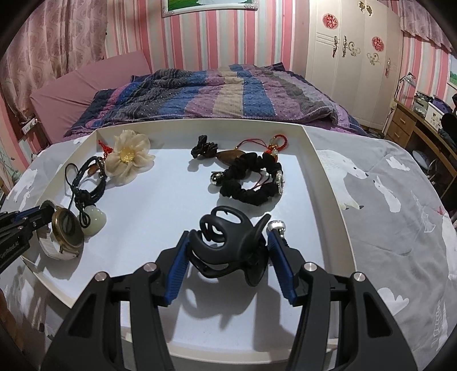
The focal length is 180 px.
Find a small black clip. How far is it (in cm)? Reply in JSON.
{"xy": [204, 150], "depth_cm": 20.2}
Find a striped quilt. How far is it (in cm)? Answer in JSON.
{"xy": [214, 94], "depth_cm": 103.2}
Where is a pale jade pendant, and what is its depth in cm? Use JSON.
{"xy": [96, 221], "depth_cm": 13.7}
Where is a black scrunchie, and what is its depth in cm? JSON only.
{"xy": [251, 180], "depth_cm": 18.5}
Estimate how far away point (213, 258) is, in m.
0.092
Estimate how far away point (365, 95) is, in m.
1.617
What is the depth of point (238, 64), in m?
2.060
